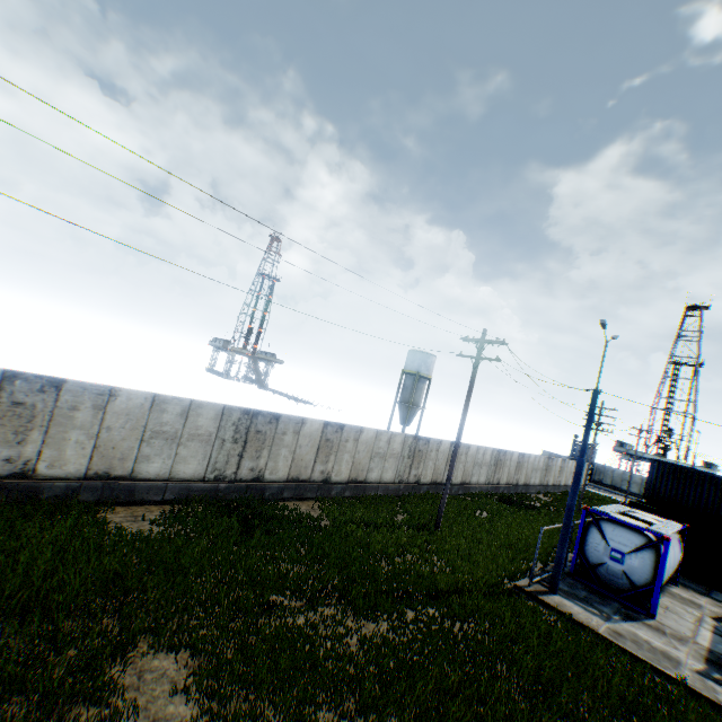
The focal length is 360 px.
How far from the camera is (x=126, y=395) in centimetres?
1155

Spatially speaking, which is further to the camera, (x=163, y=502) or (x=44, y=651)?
(x=163, y=502)

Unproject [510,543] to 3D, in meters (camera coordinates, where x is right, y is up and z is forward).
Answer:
(7.18, -8.75, 17.34)

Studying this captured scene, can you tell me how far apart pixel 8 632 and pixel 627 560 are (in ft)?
62.4

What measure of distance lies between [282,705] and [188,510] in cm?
810

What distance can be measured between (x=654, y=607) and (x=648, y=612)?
321mm

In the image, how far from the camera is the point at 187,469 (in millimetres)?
13094

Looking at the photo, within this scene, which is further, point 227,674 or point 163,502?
point 163,502

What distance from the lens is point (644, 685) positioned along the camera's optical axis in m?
9.28

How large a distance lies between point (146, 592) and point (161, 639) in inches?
57.2

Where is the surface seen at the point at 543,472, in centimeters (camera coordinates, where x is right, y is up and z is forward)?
(1812, -1105, 3591)

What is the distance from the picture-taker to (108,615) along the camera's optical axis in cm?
710

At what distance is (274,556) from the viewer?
10.9 metres

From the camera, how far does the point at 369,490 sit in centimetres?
1952

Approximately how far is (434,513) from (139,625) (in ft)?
49.2

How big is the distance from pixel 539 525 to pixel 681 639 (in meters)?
9.76

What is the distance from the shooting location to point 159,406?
40.1 feet

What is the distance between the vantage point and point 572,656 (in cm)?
980

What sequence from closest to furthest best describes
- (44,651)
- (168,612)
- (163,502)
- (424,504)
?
1. (44,651)
2. (168,612)
3. (163,502)
4. (424,504)

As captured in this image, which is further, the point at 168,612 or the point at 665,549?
the point at 665,549

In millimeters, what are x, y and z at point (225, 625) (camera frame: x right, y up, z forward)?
(-2877, -5599, 7641)

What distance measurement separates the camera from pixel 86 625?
662 centimetres

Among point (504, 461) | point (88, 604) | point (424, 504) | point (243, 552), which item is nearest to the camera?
point (88, 604)
